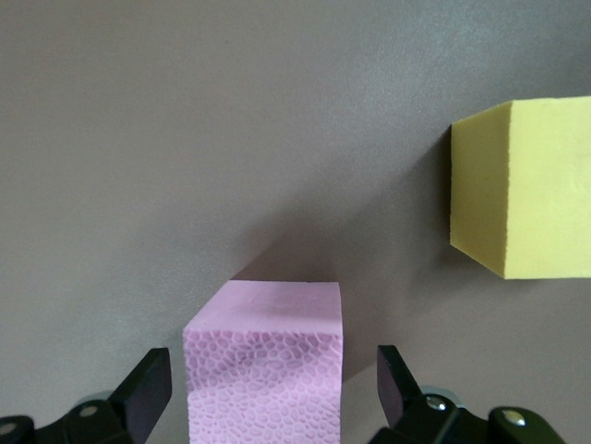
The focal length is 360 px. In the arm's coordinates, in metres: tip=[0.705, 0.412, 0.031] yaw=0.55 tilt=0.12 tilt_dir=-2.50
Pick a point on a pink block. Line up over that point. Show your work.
Pink block: at (263, 344)
Where the gripper would land: (274, 353)
Offset right in the image ~ 0.003 m
Offset up in the image ~ 0.022 m
Image right, in the arm's axes = (cos(yaw), sin(yaw)) = (cos(0.55), sin(0.55)) = (0.853, 0.523)
Image up, in the arm's axes = (-sin(yaw), cos(yaw)) = (-0.523, 0.853)
Move = offset right * image right + offset up * image up = 0.003 * (0.853, 0.523) + 0.022 * (-0.523, 0.853) = (-0.009, 0.020) m
Target = tip + move = (0.705, 0.412) + (-0.009, 0.020) = (0.696, 0.432) m
Length of the move = sqrt((-0.009)**2 + 0.020**2) = 0.022 m
Lined up before moving (within 0.02 m)? 0.022 >= 0.02, so no
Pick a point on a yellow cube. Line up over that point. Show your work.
Yellow cube: at (520, 153)
Where the gripper would land: (274, 353)
Offset right in the image ~ 0.089 m
Offset up in the image ~ 0.087 m
Image right, in the arm's axes = (cos(yaw), sin(yaw)) = (cos(0.55), sin(0.55)) = (0.853, 0.523)
Image up, in the arm's axes = (-sin(yaw), cos(yaw)) = (-0.523, 0.853)
Move = offset right * image right + offset up * image up = 0.089 * (0.853, 0.523) + 0.087 * (-0.523, 0.853) = (0.030, 0.121) m
Target = tip + move = (0.705, 0.412) + (0.030, 0.121) = (0.735, 0.533) m
Length of the move = sqrt(0.030**2 + 0.121**2) = 0.125 m
Lined up before moving (within 0.02 m)? 0.125 >= 0.02, so no
